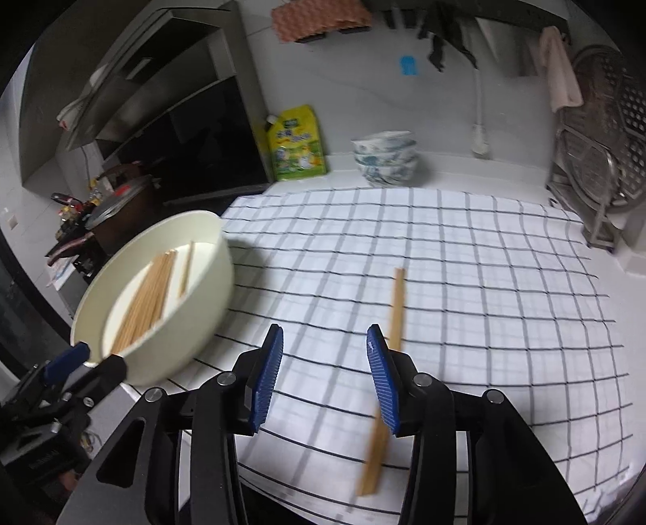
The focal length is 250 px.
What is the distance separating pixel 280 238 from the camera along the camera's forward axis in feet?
1.251

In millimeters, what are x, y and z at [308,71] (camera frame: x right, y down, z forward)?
(-35, -441, 403)

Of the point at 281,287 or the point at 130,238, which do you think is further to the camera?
the point at 130,238

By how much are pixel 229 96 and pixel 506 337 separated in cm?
63.5

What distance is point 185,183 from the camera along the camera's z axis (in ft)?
2.093

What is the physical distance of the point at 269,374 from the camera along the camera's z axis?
0.277ft

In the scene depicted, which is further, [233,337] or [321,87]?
[321,87]

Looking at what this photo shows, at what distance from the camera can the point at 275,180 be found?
1.892 feet

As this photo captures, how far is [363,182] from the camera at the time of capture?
18.95 inches

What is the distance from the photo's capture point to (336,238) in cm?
35.2

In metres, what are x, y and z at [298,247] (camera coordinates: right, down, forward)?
(-0.038, -0.040, 0.355)

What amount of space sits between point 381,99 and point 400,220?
28.5 centimetres

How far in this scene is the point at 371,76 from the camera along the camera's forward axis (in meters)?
0.377

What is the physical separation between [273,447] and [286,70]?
64.9 centimetres

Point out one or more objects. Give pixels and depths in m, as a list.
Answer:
- loose chopstick (394,307): 0.246 m
- checked cloth (485,291): 0.236 m

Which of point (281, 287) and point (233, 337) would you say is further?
point (281, 287)

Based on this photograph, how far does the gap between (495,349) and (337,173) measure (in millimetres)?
485

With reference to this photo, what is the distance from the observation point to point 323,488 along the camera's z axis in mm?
135
